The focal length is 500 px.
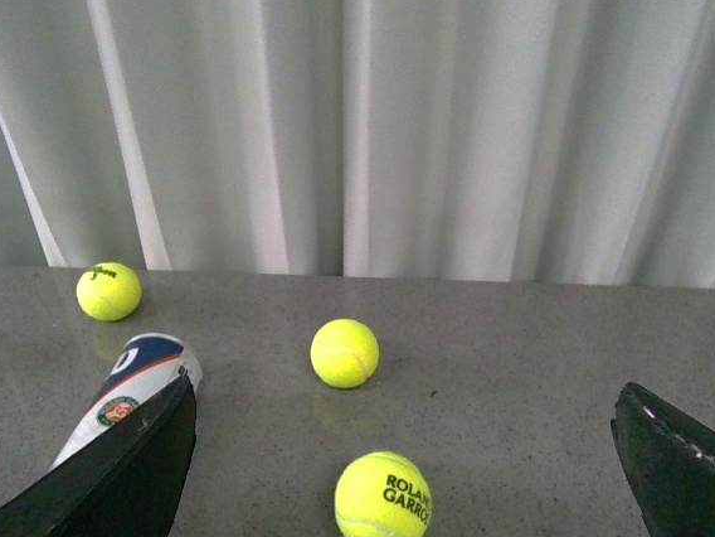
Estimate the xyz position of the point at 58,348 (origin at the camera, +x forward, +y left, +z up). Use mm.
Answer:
(554, 335, -90)

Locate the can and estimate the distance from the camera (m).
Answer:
(129, 388), 0.393 m

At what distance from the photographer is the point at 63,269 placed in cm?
71.0

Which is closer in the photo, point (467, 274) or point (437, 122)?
point (437, 122)

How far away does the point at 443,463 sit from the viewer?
0.422m

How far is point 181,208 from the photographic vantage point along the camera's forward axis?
26.48 inches

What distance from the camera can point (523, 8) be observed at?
522mm

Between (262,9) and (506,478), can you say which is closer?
(506,478)

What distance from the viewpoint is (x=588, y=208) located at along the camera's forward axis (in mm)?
667

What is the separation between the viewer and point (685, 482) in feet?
0.259

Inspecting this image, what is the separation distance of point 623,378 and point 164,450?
0.544 metres

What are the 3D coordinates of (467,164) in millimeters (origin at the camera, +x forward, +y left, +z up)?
(637, -139, 131)

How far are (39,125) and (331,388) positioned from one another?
1.580ft

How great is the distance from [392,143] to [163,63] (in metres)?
0.280

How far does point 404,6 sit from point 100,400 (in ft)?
1.575

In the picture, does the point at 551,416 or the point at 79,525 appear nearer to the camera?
the point at 79,525

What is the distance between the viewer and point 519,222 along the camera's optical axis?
0.657m

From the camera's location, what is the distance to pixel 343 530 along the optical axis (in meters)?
0.334
